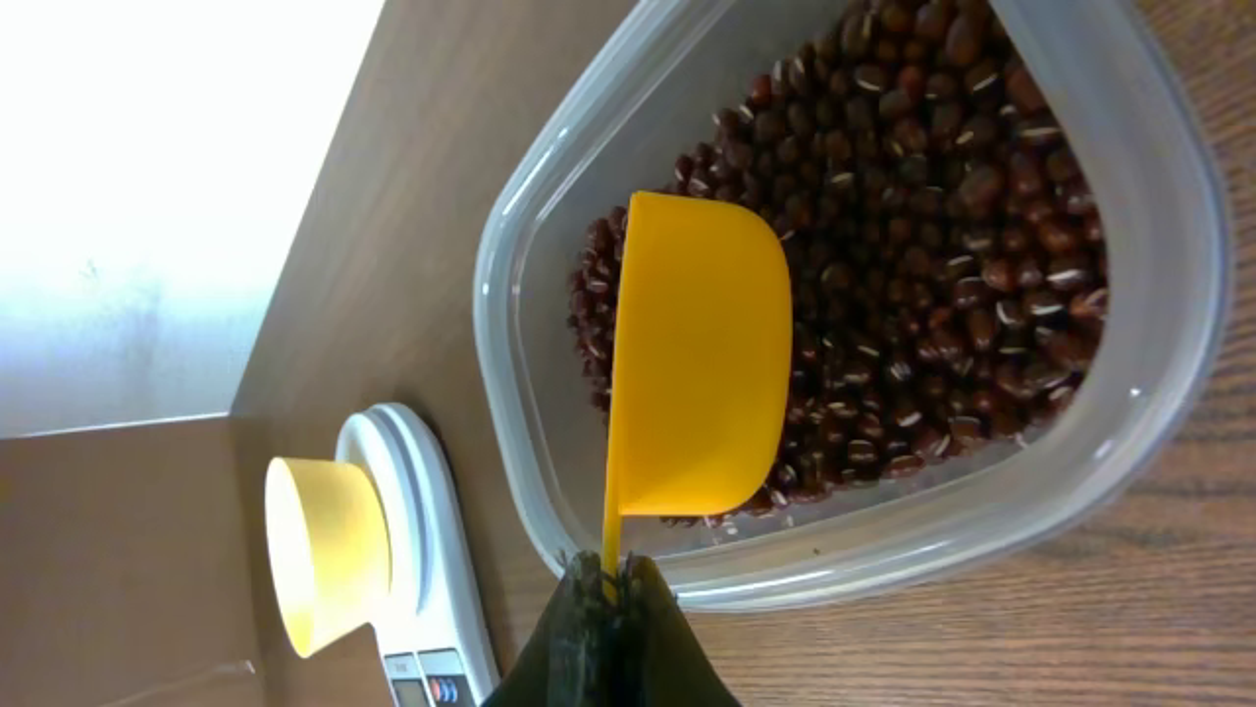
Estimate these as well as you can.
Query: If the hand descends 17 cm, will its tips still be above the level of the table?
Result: no
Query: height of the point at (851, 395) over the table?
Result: 3.7 cm
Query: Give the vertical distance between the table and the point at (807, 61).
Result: 4.7 cm
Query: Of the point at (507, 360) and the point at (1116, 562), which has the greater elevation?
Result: the point at (507, 360)
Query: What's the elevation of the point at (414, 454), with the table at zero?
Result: 2.3 cm
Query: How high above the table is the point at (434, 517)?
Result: 2.1 cm
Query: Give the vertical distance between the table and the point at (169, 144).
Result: 11.5 cm
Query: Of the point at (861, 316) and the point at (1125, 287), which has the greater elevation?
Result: the point at (1125, 287)
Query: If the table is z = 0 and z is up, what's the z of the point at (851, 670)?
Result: 0.0 cm
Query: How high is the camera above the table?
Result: 16.6 cm
